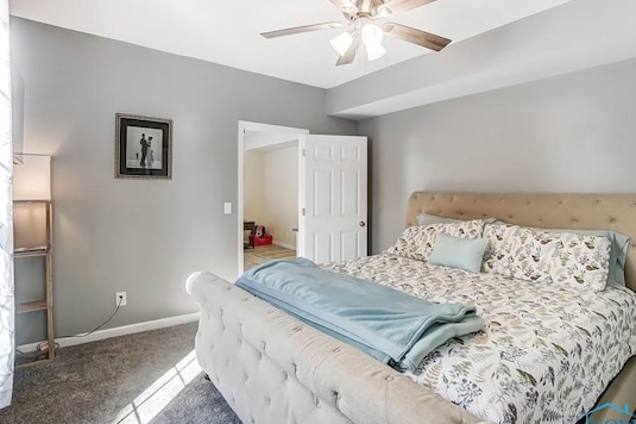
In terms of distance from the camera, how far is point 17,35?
2.75 metres

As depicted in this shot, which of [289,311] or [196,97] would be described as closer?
[289,311]

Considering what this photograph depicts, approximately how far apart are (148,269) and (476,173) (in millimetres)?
3191

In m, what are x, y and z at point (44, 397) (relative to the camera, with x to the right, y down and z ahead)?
(-1.65, 1.12, 2.31)

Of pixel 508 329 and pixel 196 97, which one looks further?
pixel 196 97

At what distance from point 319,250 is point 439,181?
59.8 inches

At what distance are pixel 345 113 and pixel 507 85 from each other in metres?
1.77

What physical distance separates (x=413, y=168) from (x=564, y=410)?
2.98 meters

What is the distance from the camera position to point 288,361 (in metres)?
1.44

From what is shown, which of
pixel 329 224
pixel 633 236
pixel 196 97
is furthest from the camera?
pixel 329 224

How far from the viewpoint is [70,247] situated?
3.04 meters

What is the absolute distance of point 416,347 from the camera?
1.34 metres

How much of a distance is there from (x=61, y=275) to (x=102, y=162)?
96cm

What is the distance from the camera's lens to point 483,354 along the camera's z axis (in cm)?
135

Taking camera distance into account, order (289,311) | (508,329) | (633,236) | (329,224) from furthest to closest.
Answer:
(329,224), (633,236), (289,311), (508,329)

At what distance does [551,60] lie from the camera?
8.35 ft

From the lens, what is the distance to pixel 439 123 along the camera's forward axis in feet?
12.4

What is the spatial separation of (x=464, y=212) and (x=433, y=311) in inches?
82.7

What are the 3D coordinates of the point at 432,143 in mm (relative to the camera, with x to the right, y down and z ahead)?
(1224, -731, 3883)

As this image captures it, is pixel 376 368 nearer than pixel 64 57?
Yes

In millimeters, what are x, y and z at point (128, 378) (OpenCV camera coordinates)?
(-1257, 1106, 2528)

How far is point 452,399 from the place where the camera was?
1202 millimetres

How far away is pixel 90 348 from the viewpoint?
299cm
